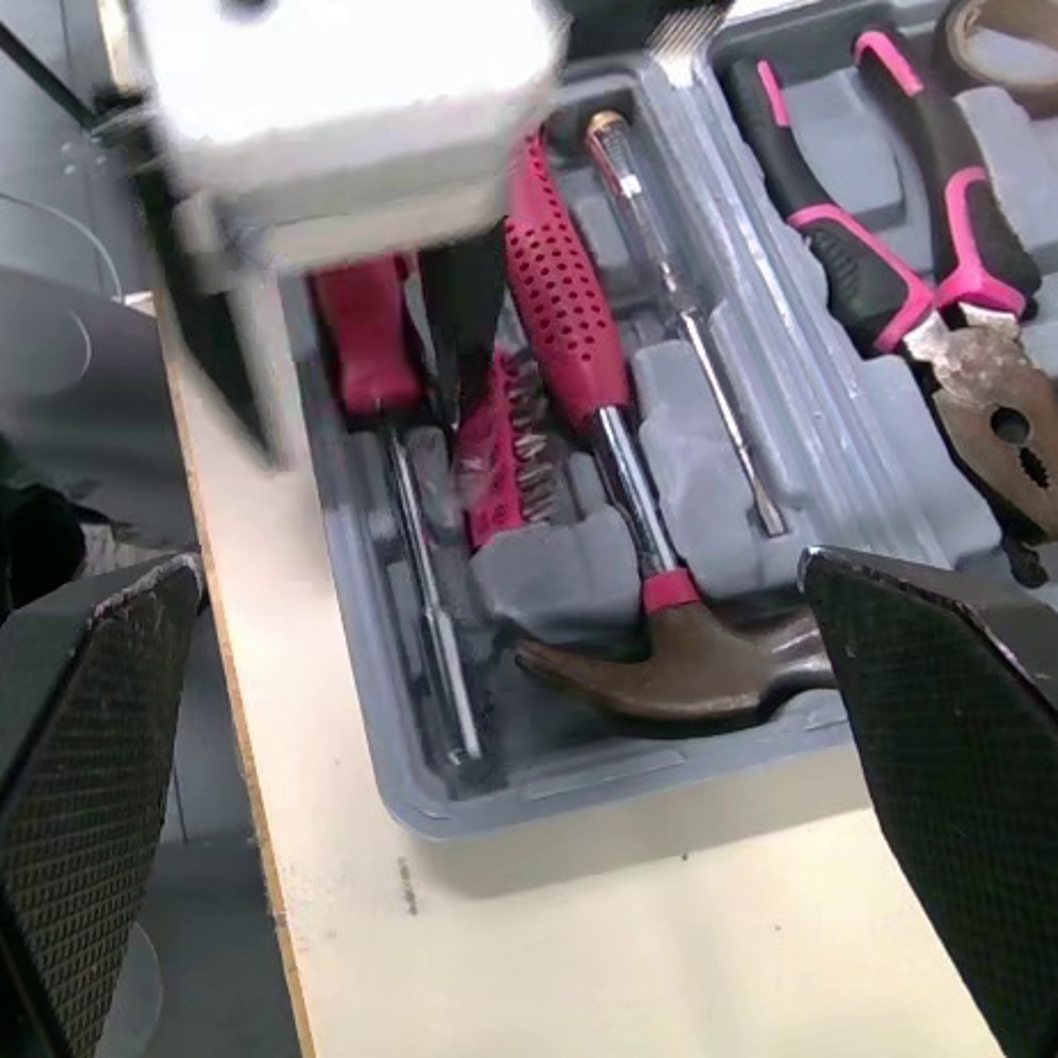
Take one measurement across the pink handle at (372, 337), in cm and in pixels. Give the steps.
Real size ≈ 1.8 cm
Endpoints: (335, 346), (404, 330)
Apparent size = √((404 - 335)² + (346 - 330)²) = 71 px
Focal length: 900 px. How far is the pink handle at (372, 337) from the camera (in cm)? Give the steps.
Depth = focal length · real size / apparent size = 900 · 1.8 / 71 = 22.8 cm
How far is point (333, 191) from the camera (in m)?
0.11
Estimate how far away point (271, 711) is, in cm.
21.8
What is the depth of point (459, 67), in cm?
9.9
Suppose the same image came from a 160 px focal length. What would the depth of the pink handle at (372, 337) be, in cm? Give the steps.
Depth = focal length · real size / apparent size = 160 · 1.8 / 71 = 4.1 cm
